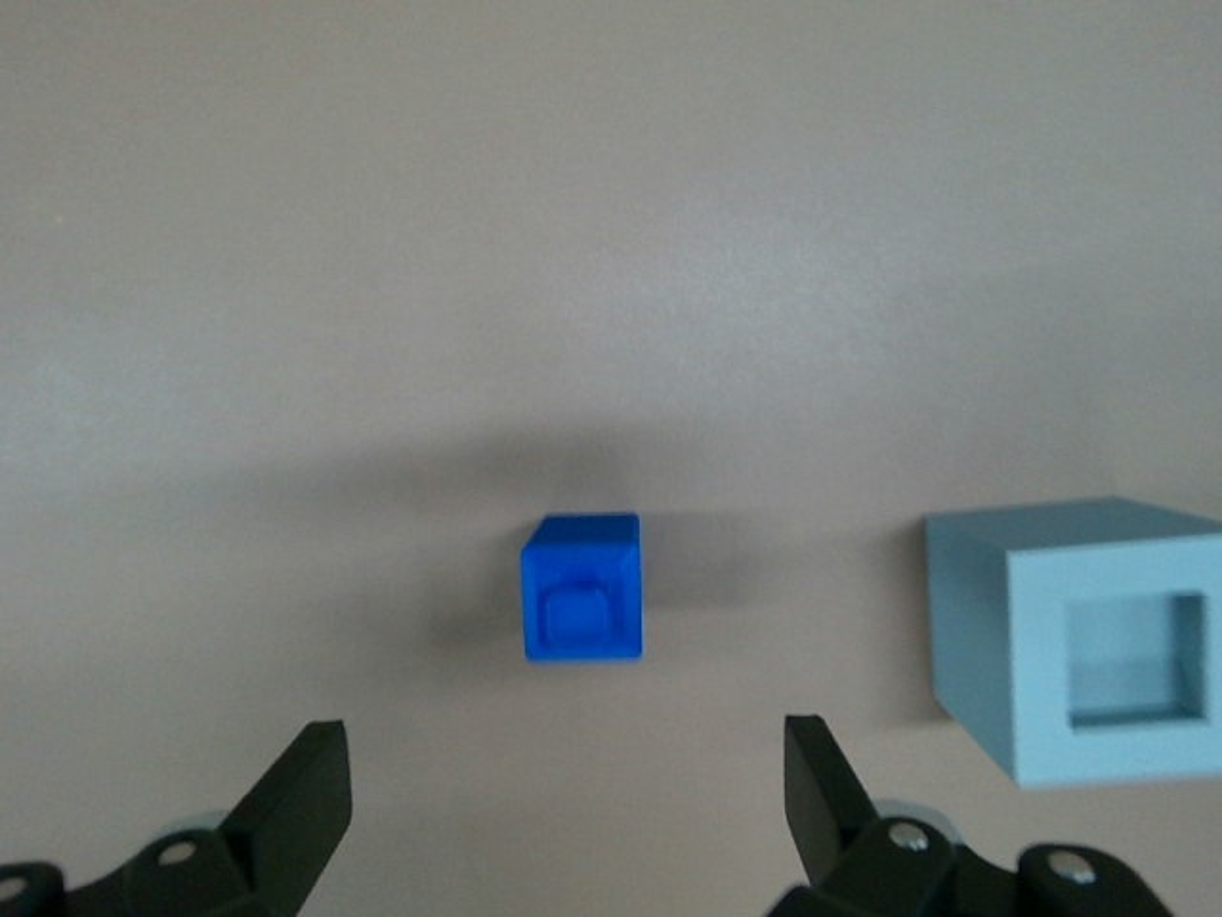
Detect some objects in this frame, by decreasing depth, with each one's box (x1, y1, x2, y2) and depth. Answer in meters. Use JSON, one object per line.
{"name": "light blue box", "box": [926, 499, 1222, 787], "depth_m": 0.271}
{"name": "blue cube", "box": [521, 514, 643, 663], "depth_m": 0.268}

